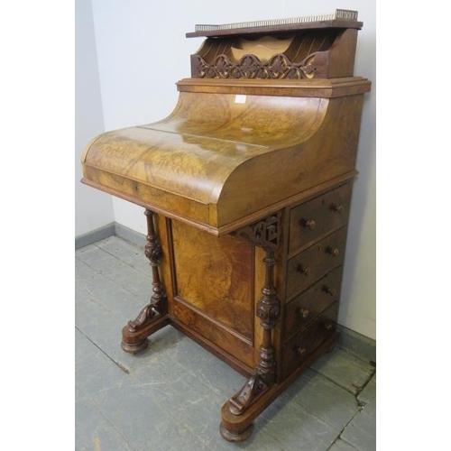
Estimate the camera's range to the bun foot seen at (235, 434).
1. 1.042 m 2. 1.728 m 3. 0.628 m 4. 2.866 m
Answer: 2
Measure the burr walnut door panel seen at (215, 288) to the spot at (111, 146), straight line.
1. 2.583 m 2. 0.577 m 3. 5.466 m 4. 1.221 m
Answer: 2
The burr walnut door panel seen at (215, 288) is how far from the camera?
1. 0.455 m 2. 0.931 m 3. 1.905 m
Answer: 3
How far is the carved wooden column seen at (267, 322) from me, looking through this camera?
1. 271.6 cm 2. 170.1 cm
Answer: 2
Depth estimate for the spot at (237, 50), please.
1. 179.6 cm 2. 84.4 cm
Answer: 1
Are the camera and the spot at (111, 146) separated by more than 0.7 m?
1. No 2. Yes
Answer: 2
